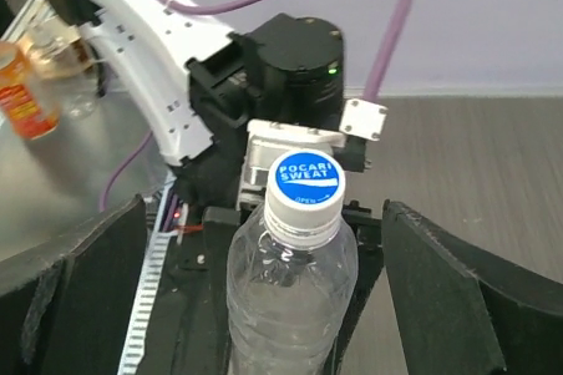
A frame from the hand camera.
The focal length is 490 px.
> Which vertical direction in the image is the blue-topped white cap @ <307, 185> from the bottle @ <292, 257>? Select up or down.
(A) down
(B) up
B
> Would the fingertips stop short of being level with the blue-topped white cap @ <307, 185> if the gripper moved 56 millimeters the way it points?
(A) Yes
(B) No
B
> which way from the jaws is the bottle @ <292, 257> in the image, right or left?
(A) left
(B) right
B
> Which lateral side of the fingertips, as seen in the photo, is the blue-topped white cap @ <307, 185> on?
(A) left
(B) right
B
